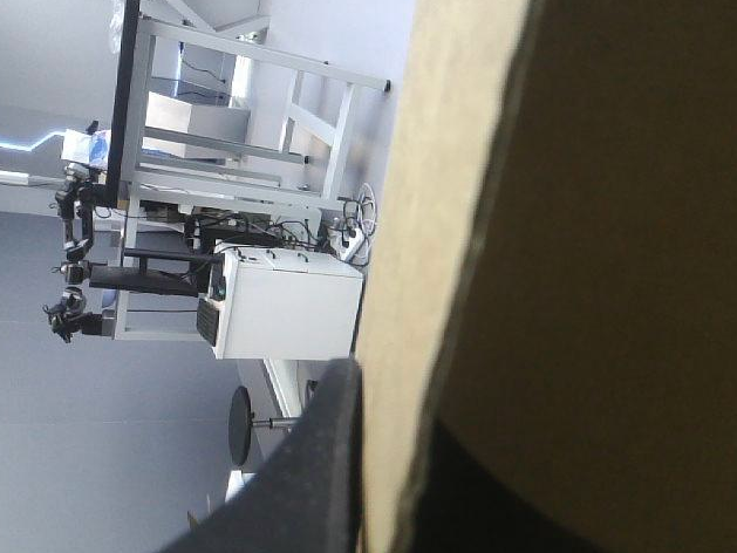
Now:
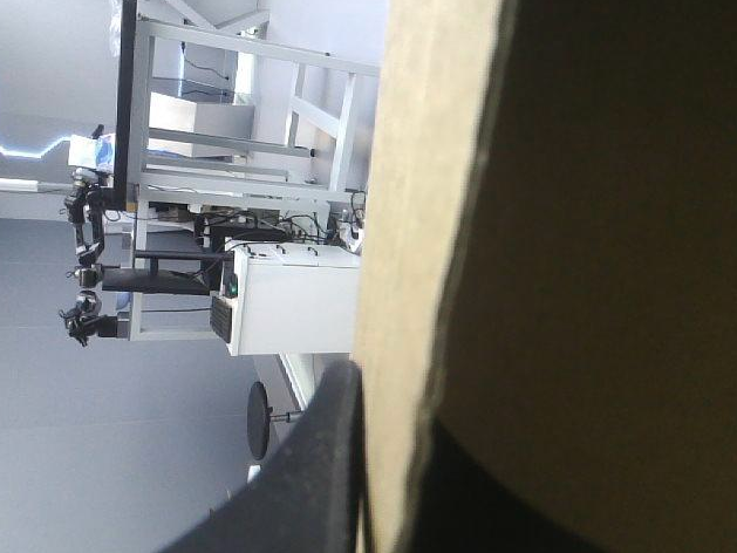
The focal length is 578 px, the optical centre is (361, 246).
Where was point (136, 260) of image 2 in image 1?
[125, 258]
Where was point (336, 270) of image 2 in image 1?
[327, 277]
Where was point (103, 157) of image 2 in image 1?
[97, 153]
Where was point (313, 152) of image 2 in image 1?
[307, 159]
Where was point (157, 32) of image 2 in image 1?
[158, 31]
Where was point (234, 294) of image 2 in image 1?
[222, 297]
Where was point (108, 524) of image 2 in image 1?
[82, 524]
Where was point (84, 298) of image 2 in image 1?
[70, 294]
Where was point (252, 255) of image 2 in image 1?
[242, 259]
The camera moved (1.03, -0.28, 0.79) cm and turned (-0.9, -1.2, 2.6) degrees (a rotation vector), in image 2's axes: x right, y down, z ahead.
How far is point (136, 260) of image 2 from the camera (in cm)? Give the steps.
Same point in image 1: (125, 258)
Lens distortion: small
With the camera's turn undone = (125, 258) rotated by (0.9, 1.2, -2.6) degrees = (140, 259)
Disparity in x = 140 - 136 = 4 px, too small to triangulate
Depth: about 264.6 cm
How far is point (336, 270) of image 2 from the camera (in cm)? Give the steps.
Same point in image 1: (327, 277)
Lens distortion: small
With the camera's turn undone = (327, 277) rotated by (0.9, 1.2, -2.6) degrees = (340, 269)
Disparity in x = 340 - 336 = 4 px, too small to triangulate
Depth: about 258.1 cm
